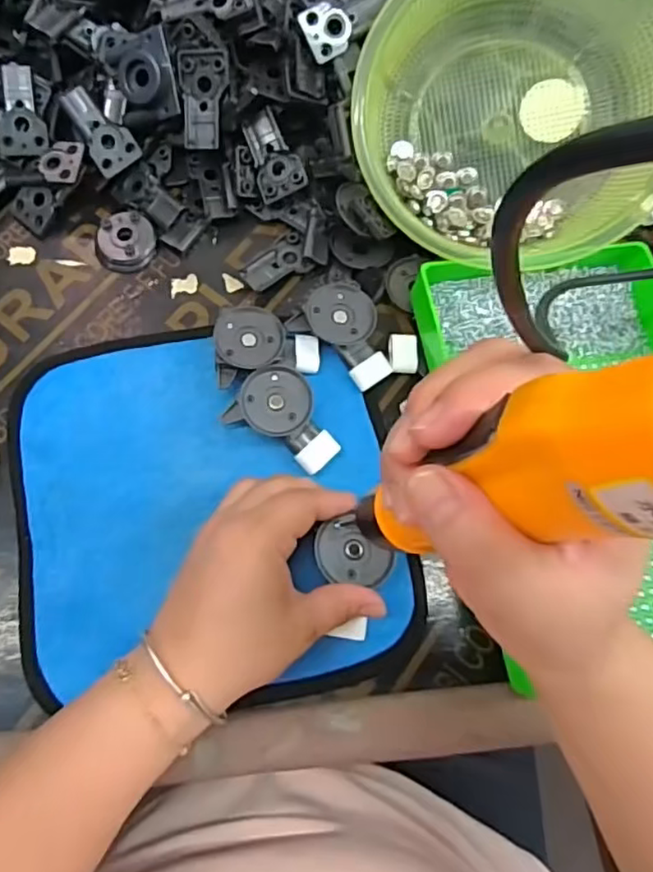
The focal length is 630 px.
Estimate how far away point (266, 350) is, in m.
0.381
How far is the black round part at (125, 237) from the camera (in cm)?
44.0
